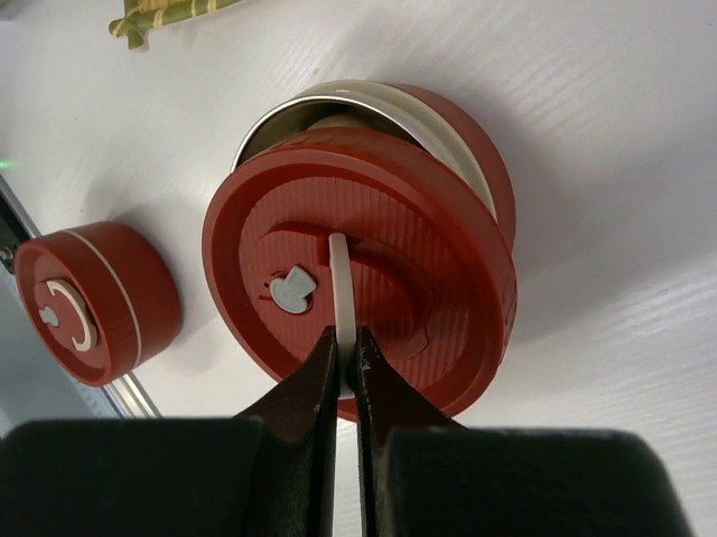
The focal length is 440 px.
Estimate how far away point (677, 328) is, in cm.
16.3
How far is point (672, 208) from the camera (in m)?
0.150
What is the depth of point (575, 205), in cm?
16.6
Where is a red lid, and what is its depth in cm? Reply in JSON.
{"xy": [431, 263], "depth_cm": 12.9}
